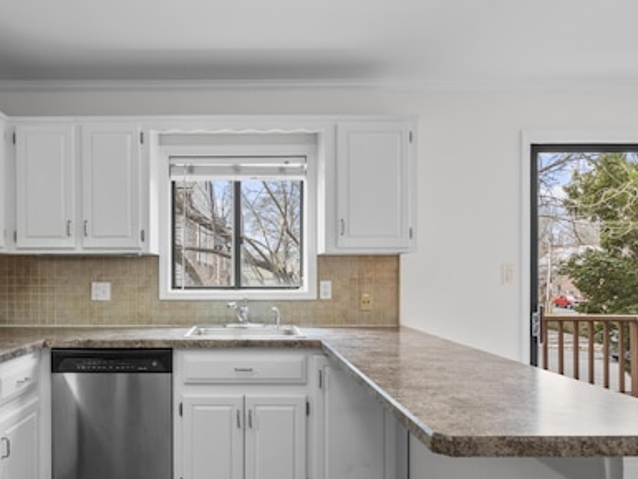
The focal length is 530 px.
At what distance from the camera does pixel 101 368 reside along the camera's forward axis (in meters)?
2.49

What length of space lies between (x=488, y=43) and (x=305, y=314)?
1.79 m

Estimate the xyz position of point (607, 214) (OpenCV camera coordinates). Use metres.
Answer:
(1.82, -0.14, 3.77)

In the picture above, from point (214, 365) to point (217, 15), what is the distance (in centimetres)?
168

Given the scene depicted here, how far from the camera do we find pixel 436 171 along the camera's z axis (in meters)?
3.52

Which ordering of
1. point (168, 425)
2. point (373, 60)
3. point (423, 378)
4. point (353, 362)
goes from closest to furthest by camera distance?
point (423, 378) → point (353, 362) → point (168, 425) → point (373, 60)

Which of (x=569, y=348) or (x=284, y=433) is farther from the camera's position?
(x=569, y=348)

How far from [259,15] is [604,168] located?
8.12 feet

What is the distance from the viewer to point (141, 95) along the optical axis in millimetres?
3249

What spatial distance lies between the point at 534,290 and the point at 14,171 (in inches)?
127

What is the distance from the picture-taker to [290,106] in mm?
3379

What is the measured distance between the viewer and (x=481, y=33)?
9.75 ft

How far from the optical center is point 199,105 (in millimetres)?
3291

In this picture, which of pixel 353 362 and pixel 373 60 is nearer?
pixel 353 362

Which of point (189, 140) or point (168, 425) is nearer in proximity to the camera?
point (168, 425)

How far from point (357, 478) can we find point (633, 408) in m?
1.62

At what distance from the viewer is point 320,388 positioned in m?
2.65

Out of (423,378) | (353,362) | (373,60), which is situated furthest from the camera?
(373,60)

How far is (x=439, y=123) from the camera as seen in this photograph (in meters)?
3.55

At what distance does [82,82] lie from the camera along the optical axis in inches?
125

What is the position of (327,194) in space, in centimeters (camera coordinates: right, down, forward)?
(3, -25, 308)

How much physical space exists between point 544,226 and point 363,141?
1400 mm

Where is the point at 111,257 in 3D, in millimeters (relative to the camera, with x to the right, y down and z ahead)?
(-1295, 112, 3158)
